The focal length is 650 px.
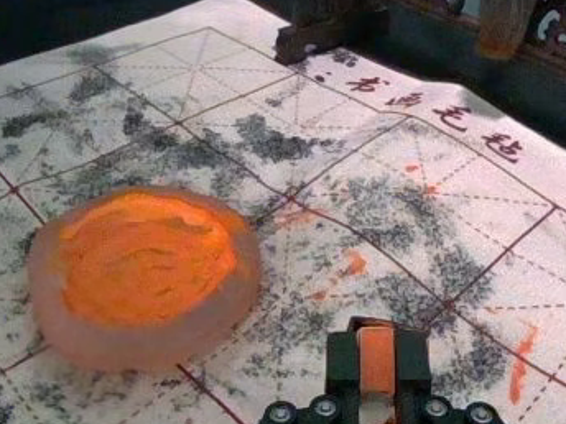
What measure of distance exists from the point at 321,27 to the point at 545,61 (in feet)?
0.556

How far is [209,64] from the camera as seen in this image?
44.7cm

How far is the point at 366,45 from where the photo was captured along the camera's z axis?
47.0 cm

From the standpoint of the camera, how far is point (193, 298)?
0.263 meters

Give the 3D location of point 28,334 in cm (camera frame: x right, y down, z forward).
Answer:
(-10.0, 4.8, 27.3)

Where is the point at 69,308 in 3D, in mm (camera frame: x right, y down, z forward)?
(-81, 36, 260)

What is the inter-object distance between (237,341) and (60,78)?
0.831 ft

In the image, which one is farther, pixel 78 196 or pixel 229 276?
pixel 78 196

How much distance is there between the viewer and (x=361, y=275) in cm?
28.6

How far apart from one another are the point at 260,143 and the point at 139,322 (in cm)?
14.8

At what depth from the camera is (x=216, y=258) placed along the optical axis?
280mm

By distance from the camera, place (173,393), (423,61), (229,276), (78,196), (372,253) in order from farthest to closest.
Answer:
(423,61) > (78,196) > (372,253) > (229,276) > (173,393)

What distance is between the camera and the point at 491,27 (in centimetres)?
32.5

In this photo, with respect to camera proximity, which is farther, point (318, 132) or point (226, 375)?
point (318, 132)

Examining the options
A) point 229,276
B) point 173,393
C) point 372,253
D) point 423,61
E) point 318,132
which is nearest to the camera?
point 173,393

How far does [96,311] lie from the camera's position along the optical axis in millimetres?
259

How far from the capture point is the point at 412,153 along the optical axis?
35.0 cm

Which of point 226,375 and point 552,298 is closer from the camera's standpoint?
point 226,375

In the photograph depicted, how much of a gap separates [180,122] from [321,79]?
10.3cm

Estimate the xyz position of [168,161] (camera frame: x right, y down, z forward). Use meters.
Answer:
(-0.062, -0.028, 0.361)

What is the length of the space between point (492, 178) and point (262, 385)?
16.9 cm

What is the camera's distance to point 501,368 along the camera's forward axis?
25.3 centimetres

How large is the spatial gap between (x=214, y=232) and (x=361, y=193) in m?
0.078
